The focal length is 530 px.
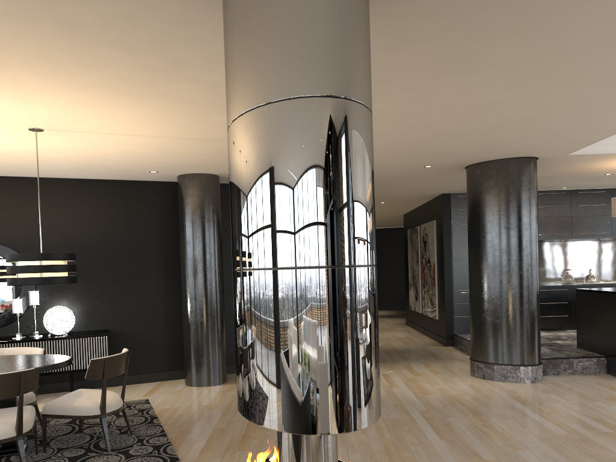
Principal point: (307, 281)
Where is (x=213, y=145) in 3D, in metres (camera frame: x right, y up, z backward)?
(-0.94, 1.36, -5.29)

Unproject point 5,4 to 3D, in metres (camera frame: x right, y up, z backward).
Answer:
(-1.39, 1.27, -2.43)

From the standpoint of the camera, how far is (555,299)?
374 inches

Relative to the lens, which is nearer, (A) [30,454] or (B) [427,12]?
(B) [427,12]

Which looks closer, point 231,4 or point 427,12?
point 231,4

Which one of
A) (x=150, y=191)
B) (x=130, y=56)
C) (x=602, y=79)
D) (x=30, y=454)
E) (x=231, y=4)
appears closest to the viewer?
(x=231, y=4)

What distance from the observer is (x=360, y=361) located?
192cm

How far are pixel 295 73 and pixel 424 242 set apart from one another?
30.5 feet

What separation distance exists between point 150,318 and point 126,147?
2.71m

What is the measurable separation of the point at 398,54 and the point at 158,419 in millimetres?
4041

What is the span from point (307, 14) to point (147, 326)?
599cm

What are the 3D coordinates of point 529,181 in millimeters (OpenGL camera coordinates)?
(2663, 1211, -6398)

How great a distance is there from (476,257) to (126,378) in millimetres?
4438

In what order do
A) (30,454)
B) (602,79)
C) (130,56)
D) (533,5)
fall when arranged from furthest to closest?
(30,454) > (602,79) > (130,56) > (533,5)

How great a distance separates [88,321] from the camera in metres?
6.91

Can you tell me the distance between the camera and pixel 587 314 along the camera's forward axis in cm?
726

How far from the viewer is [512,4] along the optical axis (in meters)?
2.59

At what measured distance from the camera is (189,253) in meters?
6.80

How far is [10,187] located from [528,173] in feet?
20.8

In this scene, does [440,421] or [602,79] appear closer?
[602,79]

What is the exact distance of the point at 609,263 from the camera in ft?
33.4

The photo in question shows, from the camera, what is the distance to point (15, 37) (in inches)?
109

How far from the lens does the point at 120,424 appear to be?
5187mm
